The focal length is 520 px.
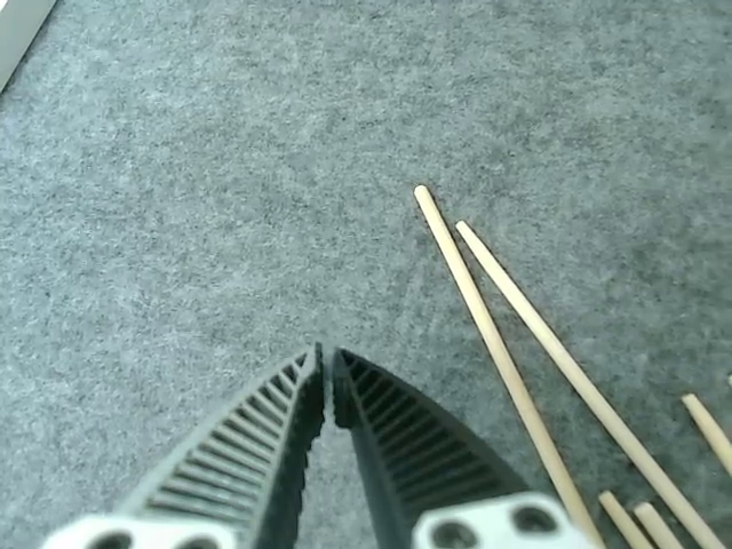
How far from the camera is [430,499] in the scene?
8.1 cm

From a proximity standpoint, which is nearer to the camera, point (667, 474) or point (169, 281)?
point (667, 474)

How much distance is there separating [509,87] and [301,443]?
180 millimetres

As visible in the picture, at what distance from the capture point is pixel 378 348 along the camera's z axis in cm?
19.4

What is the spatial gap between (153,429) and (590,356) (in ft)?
0.533

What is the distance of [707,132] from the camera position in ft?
0.666

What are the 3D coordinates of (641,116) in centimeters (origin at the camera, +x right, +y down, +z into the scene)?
(11.2, -6.4, 21.0)

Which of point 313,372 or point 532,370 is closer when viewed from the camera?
point 313,372

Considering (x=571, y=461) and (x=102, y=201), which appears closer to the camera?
(x=571, y=461)

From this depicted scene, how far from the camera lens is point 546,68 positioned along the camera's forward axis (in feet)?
0.734

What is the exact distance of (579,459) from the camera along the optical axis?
0.560ft

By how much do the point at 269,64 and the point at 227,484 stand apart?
21.1 cm

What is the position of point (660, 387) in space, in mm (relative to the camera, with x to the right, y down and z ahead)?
(100, 38, 174)

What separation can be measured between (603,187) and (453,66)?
8.4 centimetres

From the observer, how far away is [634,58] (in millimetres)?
219

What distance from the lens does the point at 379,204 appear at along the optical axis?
0.700 ft

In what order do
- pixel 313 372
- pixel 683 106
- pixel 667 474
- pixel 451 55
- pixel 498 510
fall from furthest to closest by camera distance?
pixel 451 55, pixel 683 106, pixel 667 474, pixel 313 372, pixel 498 510

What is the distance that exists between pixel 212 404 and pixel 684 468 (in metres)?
0.163

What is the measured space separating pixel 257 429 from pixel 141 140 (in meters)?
0.190

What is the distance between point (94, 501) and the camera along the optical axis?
0.191 metres

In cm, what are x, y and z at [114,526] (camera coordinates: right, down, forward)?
(-3.6, 3.6, 7.5)

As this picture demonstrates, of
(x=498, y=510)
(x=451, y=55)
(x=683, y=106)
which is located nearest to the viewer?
(x=498, y=510)

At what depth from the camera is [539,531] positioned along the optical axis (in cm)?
7.3
